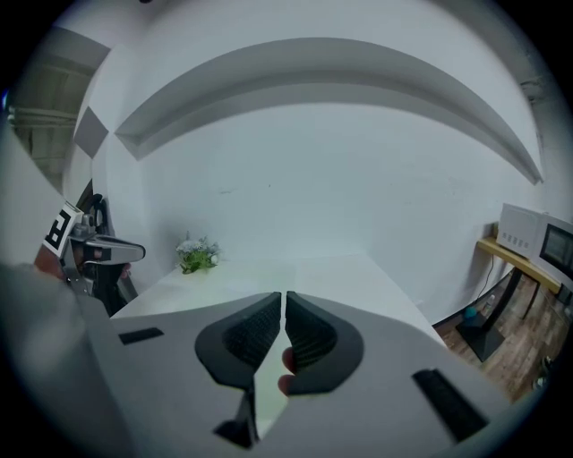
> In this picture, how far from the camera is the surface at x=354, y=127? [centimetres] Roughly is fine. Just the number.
38
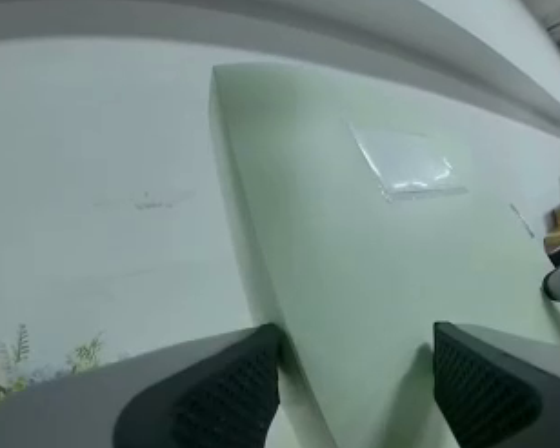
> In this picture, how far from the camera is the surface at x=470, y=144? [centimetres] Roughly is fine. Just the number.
74
